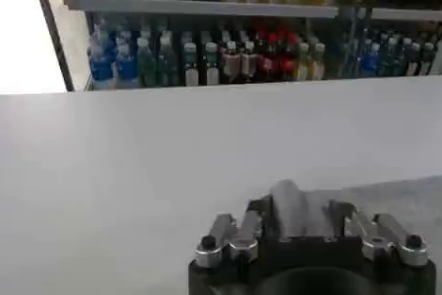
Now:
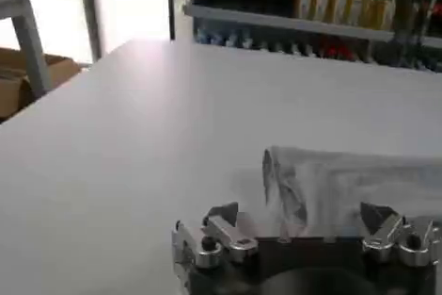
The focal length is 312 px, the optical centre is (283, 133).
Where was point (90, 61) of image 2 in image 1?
out of view
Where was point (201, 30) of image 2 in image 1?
[100, 26]
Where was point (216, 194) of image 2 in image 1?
out of view
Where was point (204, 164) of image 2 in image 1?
out of view
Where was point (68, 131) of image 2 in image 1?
out of view
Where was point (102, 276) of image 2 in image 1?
out of view
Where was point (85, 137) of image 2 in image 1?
out of view
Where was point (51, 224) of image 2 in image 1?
out of view
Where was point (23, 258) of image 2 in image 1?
out of view
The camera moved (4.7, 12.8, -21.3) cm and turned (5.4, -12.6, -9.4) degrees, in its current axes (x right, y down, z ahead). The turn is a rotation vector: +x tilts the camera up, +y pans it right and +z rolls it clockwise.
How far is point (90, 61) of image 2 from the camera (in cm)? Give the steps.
In image 1: out of view, so can't triangulate
Estimated depth ≈ 193.2 cm
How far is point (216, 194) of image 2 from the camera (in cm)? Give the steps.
In image 1: out of view, so can't triangulate
Estimated depth ≈ 24.7 cm
